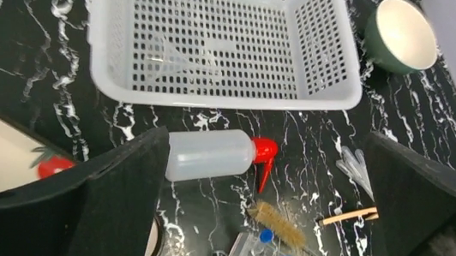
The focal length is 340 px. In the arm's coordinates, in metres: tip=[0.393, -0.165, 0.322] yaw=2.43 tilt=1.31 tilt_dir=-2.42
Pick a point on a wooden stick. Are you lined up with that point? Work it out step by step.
Wooden stick: at (369, 211)
Where the gripper would land if lowered straight down: (156, 201)
Error right in the picture ~ 0.323 m
Error up in the picture ~ 0.000 m
Picture right, in the arm's axes = (cos(yaw), sin(yaw)) = (cos(2.43), sin(2.43)) = (-0.757, 0.653)
Picture up, in the arm's axes = (-sin(yaw), cos(yaw)) = (-0.653, -0.757)
Move = error right * picture right + error up * picture up = 0.323 * (-0.757, 0.653) + 0.000 * (-0.653, -0.757) = (-0.245, 0.211) m
Goal = tip + move = (0.393, -0.165) + (-0.245, 0.211) = (0.148, 0.046) m
Length of the move = sqrt((-0.245)**2 + 0.211**2) = 0.323 m
Lined up (within 0.02 m)? 0.323 >= 0.02, so no
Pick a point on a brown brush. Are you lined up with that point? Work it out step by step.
Brown brush: at (262, 211)
Where the gripper would land if lowered straight down: (156, 201)
Error right in the picture ~ 0.135 m
Error up in the picture ~ -0.008 m
Picture right, in the arm's axes = (cos(yaw), sin(yaw)) = (cos(2.43), sin(2.43)) = (-0.757, 0.653)
Picture up, in the arm's axes = (-sin(yaw), cos(yaw)) = (-0.653, -0.757)
Move = error right * picture right + error up * picture up = 0.135 * (-0.757, 0.653) + (-0.008) * (-0.653, -0.757) = (-0.097, 0.094) m
Goal = tip + move = (0.393, -0.165) + (-0.097, 0.094) = (0.296, -0.071) m
Length of the move = sqrt((-0.097)**2 + 0.094**2) = 0.135 m
Lined up (within 0.02 m)? 0.135 >= 0.02, so no
